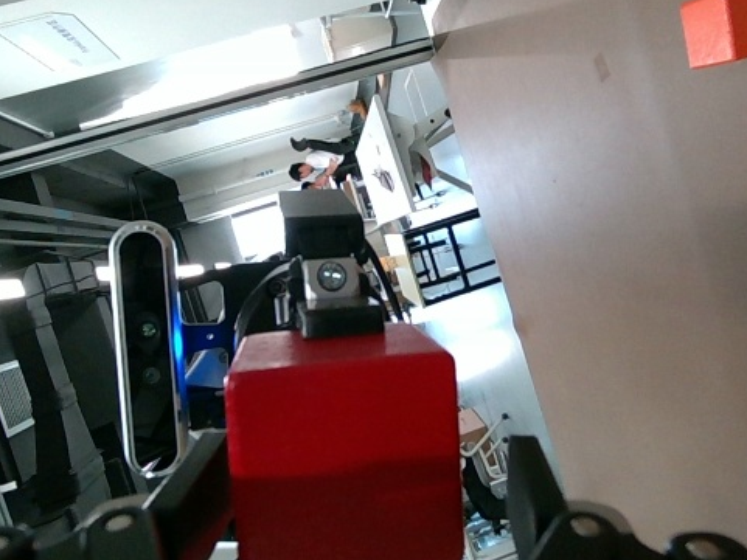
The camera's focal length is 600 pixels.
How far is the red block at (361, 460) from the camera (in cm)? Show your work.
Actual span ≈ 5.6 cm
Opposite edges: (228, 468), (459, 455)
Apparent span = √((459 - 228)² + (468 - 455)²) = 231 px
Depth = focal length · actual span / apparent span = 600 · 5.6 / 231 = 14.5 cm
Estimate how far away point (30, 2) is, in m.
2.388
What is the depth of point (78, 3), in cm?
249.2
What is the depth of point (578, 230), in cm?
87.9
